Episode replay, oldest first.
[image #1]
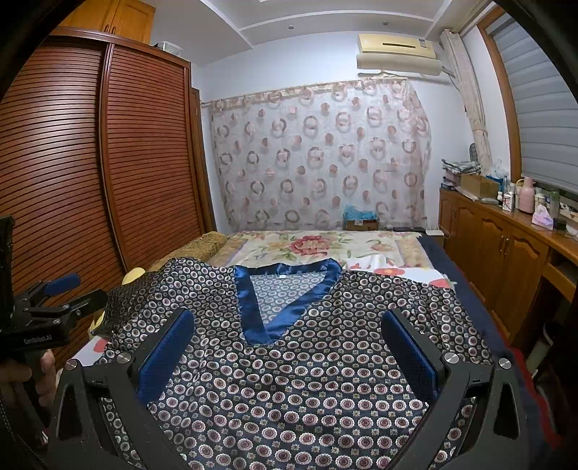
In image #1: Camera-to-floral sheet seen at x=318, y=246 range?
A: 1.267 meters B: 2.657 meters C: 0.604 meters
A

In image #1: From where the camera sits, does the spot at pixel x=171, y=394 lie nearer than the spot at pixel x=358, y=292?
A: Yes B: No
A

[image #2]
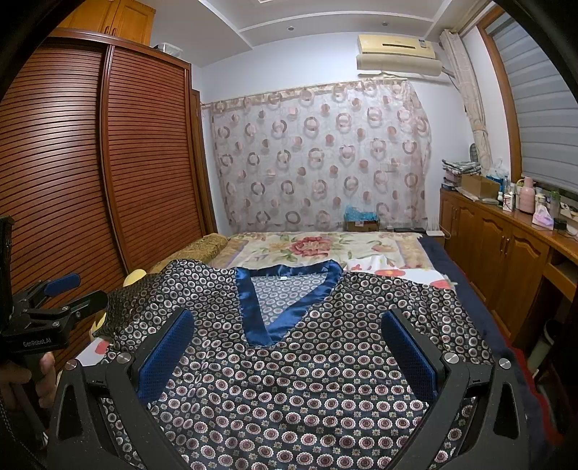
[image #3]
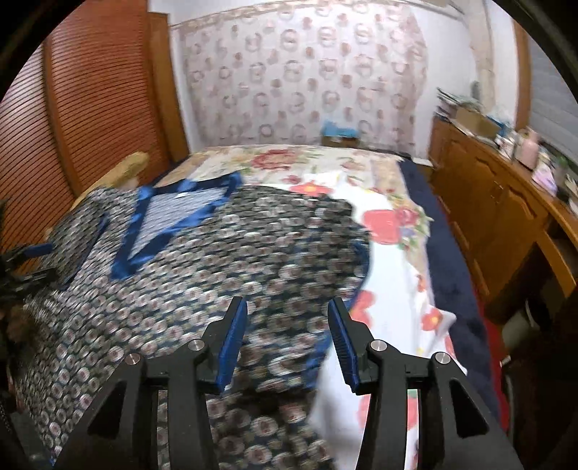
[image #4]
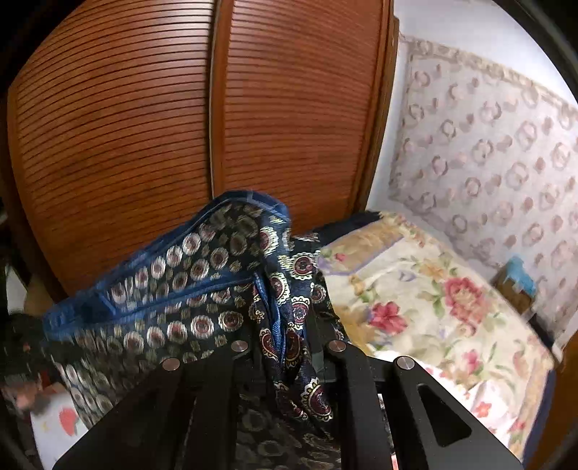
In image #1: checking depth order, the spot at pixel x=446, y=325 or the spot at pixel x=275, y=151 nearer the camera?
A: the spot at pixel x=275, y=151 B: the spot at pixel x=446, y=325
B

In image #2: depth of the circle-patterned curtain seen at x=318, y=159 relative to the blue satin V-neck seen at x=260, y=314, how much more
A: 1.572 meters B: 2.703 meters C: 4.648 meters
A

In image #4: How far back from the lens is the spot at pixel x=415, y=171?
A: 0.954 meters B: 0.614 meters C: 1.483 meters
C

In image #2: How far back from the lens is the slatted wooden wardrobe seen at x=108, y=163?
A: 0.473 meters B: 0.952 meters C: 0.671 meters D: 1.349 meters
C

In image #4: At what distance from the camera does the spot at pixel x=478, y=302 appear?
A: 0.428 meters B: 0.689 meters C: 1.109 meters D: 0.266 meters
B

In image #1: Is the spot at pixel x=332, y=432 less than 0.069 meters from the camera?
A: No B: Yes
A

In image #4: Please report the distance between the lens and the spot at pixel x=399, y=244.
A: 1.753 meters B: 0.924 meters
B

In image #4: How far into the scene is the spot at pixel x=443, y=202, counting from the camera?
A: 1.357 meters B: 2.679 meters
A

